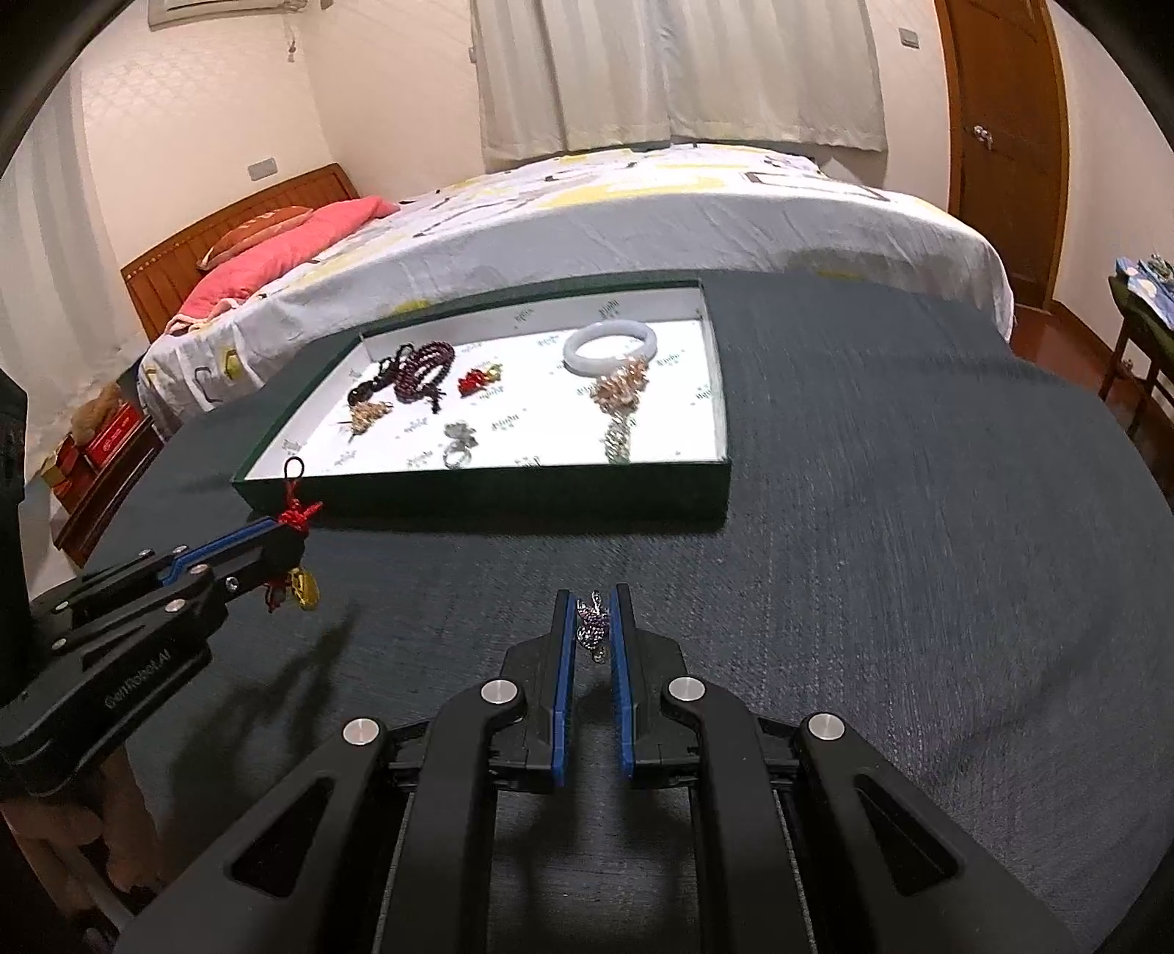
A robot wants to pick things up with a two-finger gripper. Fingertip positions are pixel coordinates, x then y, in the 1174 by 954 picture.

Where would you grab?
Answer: [[591, 380], [655, 401]]

